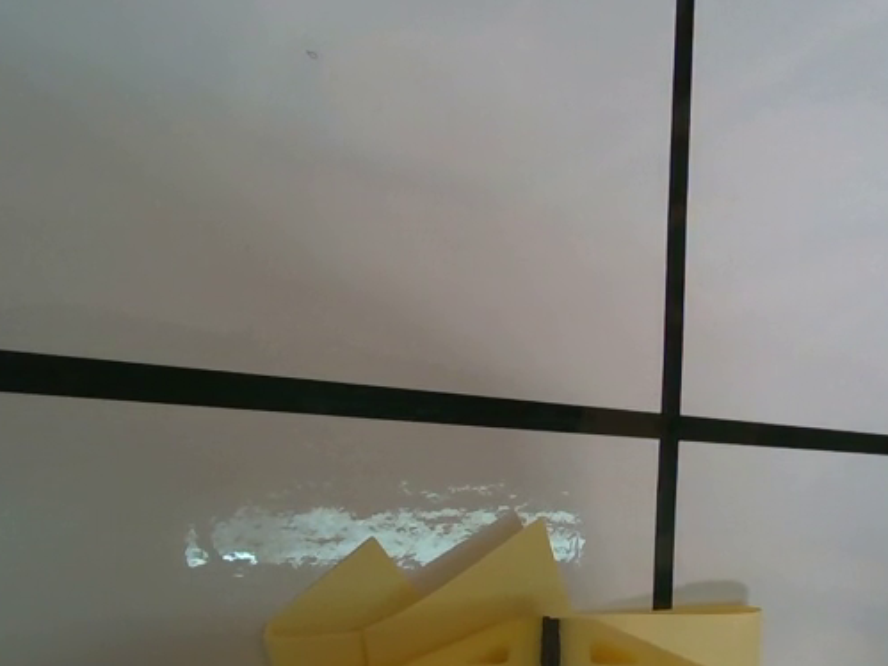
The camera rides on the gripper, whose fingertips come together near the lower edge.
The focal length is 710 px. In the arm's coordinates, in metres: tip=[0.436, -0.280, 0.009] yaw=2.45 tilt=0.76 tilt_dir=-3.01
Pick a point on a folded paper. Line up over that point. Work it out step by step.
Folded paper: pixel (440, 592)
Where the gripper would land: (537, 646)
Error right in the picture ≈ -0.015 m
Error up in the picture ≈ 0.008 m
Picture right, in the arm's axes = (cos(yaw), sin(yaw)) = (cos(2.45), sin(2.45)) = (-0.770, 0.638)
Picture up, in the arm's axes = (-sin(yaw), cos(yaw)) = (-0.638, -0.770)
Move = error right * picture right + error up * picture up = -0.015 * (-0.770, 0.638) + 0.008 * (-0.638, -0.770) = (0.006, -0.016) m
Target = tip + move = (0.436, -0.280) + (0.006, -0.016) = (0.442, -0.296) m
Length of the move = sqrt(0.006^2 + (-0.016)^2) = 0.017 m
Already lined up (within 0.02 m)? 0.017 < 0.02, so yes
